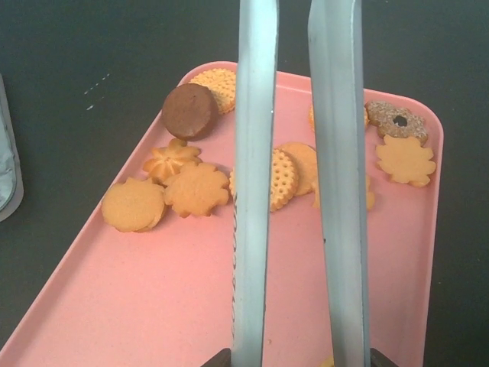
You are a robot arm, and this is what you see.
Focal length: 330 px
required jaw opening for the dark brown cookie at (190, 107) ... 0.044 m.
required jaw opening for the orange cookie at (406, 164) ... 0.038 m.
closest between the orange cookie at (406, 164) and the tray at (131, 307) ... The tray.
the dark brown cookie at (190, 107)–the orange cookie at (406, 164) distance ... 0.163 m.
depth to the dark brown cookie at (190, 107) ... 0.249 m.
